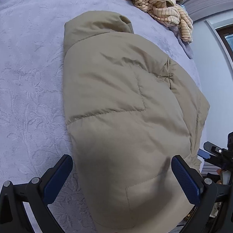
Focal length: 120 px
- does the point at (62,178) sit further than 6 cm away from the lens
Answer in JSON.
- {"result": true}
- Depth estimate for the point at (50,61), please. Answer in cm. Answer in JSON.
- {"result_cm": 16.2}
- What's the camera depth reading for the point at (61,182)? Answer in cm. Answer in JSON.
- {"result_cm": 8.3}
- Tell me the distance between the point at (62,178) and the point at (178,40). Answer in cm. Answer in JSON.
- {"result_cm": 77.6}
